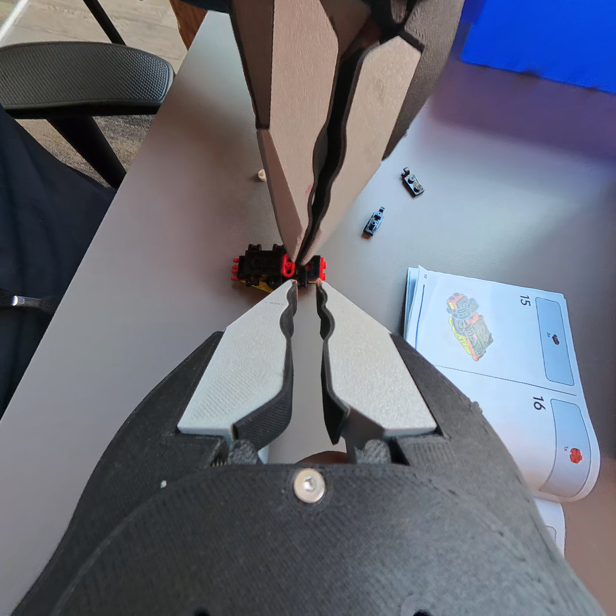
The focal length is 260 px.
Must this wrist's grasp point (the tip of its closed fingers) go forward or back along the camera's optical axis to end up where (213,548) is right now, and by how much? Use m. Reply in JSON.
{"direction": "back", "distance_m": 0.111}

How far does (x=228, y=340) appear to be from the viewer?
0.091 metres

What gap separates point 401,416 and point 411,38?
14.0 centimetres

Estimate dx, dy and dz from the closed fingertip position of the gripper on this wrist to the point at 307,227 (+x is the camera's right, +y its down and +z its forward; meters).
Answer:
(0.000, -0.026, -0.024)

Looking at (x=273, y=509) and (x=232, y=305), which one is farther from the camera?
(x=232, y=305)

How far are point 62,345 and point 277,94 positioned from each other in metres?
0.213

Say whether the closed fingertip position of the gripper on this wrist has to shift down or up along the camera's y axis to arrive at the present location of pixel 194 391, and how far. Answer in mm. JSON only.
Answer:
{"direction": "down", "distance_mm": 38}

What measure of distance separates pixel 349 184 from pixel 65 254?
254 millimetres

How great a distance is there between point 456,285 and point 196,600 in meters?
0.188

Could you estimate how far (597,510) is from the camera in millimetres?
149

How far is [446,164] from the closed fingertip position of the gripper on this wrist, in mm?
148

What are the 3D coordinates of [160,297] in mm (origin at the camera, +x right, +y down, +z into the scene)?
(-107, -8, 187)

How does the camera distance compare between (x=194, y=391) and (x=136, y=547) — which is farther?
(x=194, y=391)

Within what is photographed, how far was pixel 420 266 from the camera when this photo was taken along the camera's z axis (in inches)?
6.72

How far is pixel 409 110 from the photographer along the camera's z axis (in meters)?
0.115

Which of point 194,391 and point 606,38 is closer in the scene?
point 194,391

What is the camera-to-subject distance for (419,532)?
44 millimetres

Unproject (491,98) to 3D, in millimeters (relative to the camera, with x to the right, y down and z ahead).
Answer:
(146, -167, 205)

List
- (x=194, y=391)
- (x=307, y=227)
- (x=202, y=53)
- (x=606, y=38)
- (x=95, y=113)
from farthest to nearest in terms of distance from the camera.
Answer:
(x=95, y=113)
(x=202, y=53)
(x=606, y=38)
(x=307, y=227)
(x=194, y=391)

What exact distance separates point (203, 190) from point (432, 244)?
0.178 metres

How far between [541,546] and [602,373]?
186mm

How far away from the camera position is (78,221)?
0.794 feet

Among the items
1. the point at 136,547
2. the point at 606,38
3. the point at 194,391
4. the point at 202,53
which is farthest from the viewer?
the point at 202,53

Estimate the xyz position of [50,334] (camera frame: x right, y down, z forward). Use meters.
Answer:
(-0.185, 0.019, 0.185)

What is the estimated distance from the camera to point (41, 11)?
1243 mm

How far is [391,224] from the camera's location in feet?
0.622

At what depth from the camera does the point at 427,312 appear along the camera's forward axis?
0.547 feet
